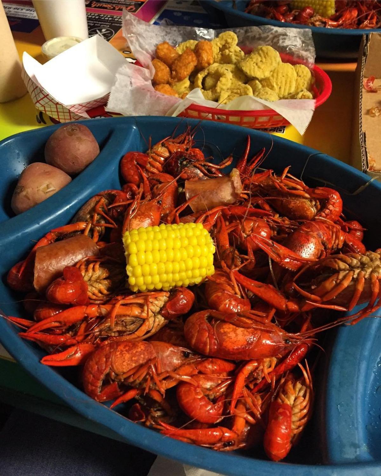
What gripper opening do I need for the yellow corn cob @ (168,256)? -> ~2.0 in
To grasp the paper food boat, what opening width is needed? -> ~3.3 in
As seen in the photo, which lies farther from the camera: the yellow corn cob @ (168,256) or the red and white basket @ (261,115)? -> the red and white basket
